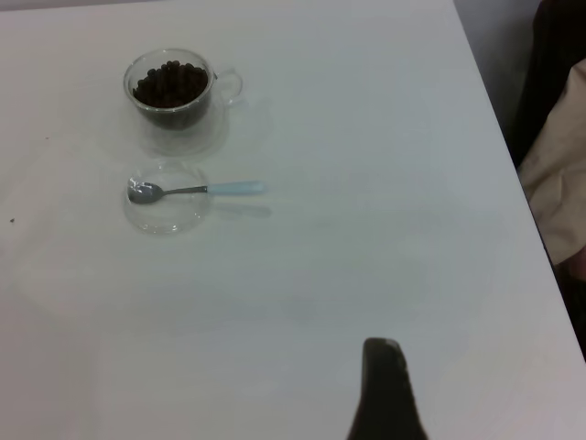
Depth reading at pixel (94, 260)? (in mm)
528
From where this photo was taken, how far away is pixel (322, 288)? (in mm)
511
I'm trying to figure out if pixel (118, 30) or pixel (378, 400) is closer to the camera. Which?
pixel (378, 400)
i need the depth for pixel (425, 18)
(in mm)
701
Estimate the real-world distance between pixel (333, 50) and pixel (425, 18). (in mm)
128
What's the distance from my viewpoint to pixel (435, 198)? (in mm)
561
So how far away from us is pixel (333, 50) in this picture? (in mm)
675
